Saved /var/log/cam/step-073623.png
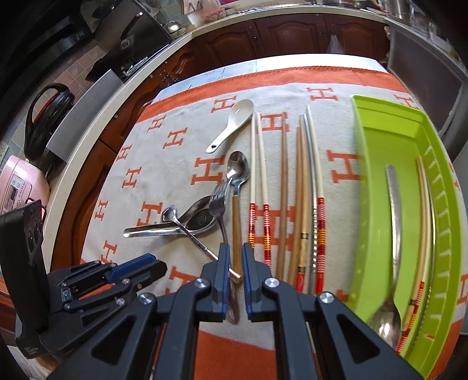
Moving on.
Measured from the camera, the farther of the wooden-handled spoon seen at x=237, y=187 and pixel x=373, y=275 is the wooden-handled spoon seen at x=237, y=187.
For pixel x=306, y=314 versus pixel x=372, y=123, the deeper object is pixel x=372, y=123.
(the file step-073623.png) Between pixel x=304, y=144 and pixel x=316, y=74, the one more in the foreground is pixel x=304, y=144.
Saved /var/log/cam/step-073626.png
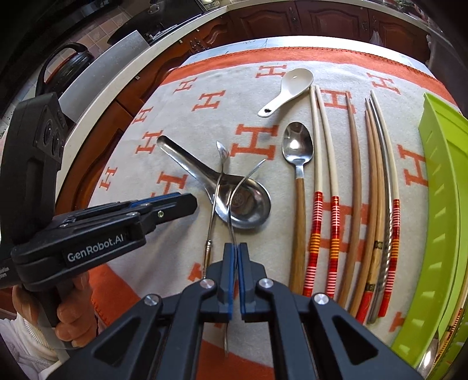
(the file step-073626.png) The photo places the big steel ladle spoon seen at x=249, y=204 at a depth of 135 mm.
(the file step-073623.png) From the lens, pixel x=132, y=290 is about 115 mm away.
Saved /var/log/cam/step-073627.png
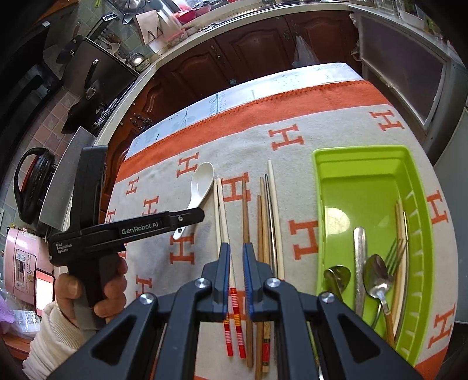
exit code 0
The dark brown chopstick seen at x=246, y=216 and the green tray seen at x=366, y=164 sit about 155 mm from each other.
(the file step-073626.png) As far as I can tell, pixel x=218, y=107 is 216 mm from the camera.
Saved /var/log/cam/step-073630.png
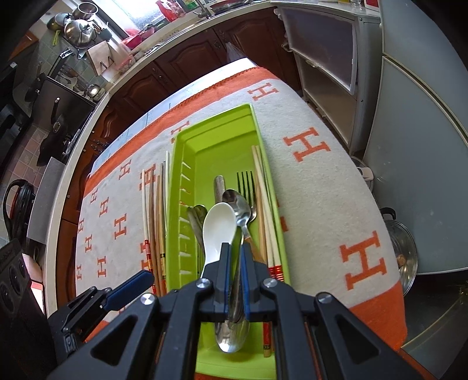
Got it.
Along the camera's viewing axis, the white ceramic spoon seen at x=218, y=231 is 178 mm out.
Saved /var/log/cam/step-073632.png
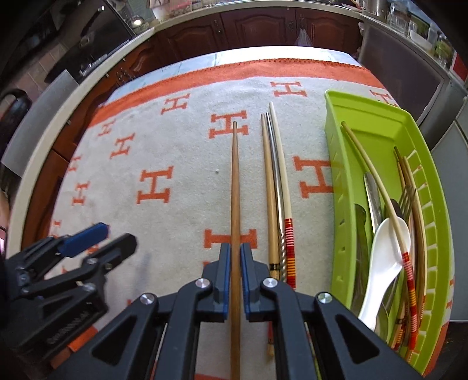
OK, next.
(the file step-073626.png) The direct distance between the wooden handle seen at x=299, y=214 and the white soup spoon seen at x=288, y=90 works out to 157 mm.
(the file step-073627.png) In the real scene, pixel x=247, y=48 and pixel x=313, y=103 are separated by 728 mm, point to point.
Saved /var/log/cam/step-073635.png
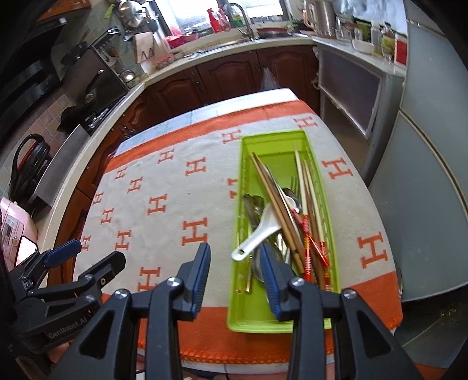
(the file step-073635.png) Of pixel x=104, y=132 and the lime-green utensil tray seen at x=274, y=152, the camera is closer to the lime-green utensil tray seen at x=274, y=152.
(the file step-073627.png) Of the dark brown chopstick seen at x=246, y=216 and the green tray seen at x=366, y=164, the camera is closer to the green tray.
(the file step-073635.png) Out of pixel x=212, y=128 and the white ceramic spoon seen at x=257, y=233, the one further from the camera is pixel x=212, y=128.
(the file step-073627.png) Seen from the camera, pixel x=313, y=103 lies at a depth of 245 mm.
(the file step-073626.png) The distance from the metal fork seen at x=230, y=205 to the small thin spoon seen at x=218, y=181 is 24 mm.
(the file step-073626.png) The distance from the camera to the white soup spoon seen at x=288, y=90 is 181 mm.
